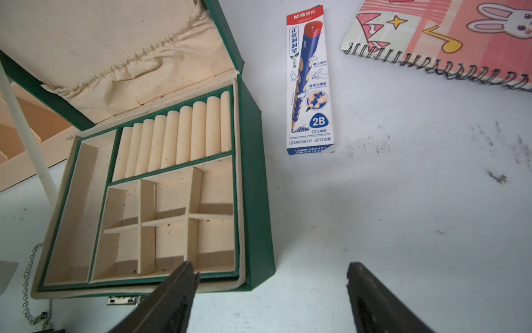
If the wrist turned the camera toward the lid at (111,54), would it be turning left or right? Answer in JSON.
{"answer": "left"}
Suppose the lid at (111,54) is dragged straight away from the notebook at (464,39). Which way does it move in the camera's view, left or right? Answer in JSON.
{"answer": "left"}
